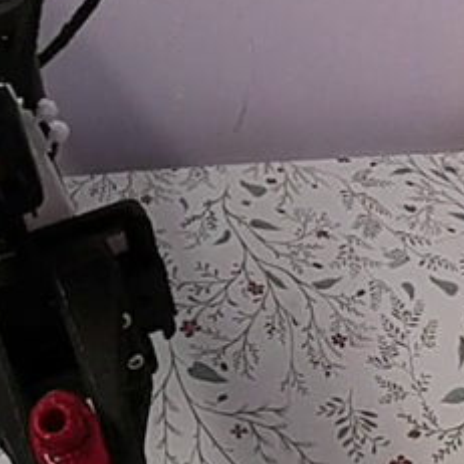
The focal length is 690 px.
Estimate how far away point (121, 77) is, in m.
0.739
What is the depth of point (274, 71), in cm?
76.5
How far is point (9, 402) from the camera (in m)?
0.195
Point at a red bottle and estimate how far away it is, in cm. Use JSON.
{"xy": [71, 450], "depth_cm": 17.6}
